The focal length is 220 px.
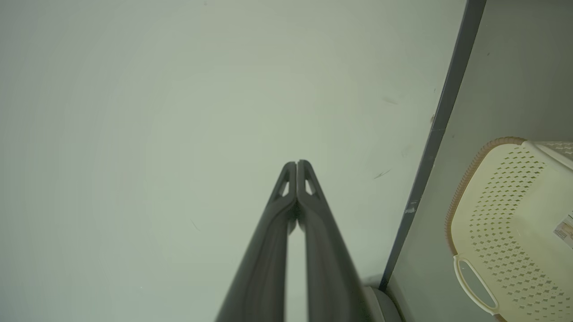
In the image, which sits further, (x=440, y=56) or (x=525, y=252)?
(x=440, y=56)

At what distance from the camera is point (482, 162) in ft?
1.237

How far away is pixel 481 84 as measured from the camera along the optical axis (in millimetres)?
450

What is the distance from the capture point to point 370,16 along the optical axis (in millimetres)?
442

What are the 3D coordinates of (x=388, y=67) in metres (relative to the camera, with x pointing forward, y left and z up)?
(0.508, -0.237, 0.208)

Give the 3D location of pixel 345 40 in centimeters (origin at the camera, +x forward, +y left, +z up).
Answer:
(46.3, -12.5, 24.7)

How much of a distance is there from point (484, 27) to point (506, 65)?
0.094m

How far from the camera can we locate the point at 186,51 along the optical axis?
0.414 metres

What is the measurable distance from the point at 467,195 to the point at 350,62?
0.363 metres

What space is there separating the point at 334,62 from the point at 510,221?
47.8cm

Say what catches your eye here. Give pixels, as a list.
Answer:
- basket (466, 179)

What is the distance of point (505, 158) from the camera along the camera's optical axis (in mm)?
365

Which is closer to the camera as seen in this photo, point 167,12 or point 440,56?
point 167,12

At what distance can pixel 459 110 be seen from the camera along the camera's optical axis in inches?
20.27

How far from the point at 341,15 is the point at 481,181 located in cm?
41.9

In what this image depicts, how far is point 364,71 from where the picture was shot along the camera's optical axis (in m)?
0.502

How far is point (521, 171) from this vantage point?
376mm
